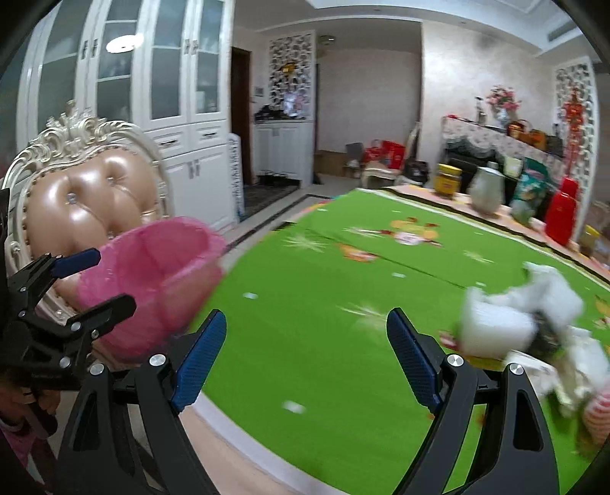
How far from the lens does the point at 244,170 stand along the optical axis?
3.28m

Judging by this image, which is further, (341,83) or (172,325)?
(341,83)

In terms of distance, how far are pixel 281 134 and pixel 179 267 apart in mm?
3076

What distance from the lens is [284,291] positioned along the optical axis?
0.958 ft

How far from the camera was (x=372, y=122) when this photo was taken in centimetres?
337.5

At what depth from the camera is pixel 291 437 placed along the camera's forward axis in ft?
0.46

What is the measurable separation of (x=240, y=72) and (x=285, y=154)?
1.44m

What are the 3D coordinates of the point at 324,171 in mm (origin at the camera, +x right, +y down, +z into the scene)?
(322, -1468, 4122)

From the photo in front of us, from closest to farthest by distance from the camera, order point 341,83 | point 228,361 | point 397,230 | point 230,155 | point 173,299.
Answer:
point 228,361 → point 173,299 → point 397,230 → point 230,155 → point 341,83

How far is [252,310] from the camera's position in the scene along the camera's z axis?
0.26 meters

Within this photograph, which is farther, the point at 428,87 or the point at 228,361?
the point at 428,87

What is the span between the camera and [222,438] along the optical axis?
5.22 inches

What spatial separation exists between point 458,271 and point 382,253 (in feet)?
0.46

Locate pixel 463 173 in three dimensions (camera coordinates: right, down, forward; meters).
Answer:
(1.457, -0.727, 1.751)

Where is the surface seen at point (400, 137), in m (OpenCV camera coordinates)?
(1.499, -1.847, 3.256)

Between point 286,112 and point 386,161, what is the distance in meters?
1.65

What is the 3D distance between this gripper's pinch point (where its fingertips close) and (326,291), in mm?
167

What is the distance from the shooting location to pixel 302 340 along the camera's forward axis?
8.96 inches

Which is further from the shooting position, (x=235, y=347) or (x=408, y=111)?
(x=408, y=111)

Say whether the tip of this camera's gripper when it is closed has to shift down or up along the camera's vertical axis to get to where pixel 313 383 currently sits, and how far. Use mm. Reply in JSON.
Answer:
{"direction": "down", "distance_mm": 80}

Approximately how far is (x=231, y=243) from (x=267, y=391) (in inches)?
73.50

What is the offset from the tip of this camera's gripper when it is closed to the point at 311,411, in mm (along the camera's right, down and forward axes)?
(2, 95, 31)

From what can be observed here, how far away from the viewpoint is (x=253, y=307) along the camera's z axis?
0.27 m

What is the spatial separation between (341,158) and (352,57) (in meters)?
1.93

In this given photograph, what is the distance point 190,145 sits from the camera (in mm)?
1406

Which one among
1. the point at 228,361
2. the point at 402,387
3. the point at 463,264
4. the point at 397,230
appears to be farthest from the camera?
the point at 397,230

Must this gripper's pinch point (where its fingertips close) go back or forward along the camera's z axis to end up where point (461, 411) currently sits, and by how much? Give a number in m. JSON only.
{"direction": "back", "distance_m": 0.084}
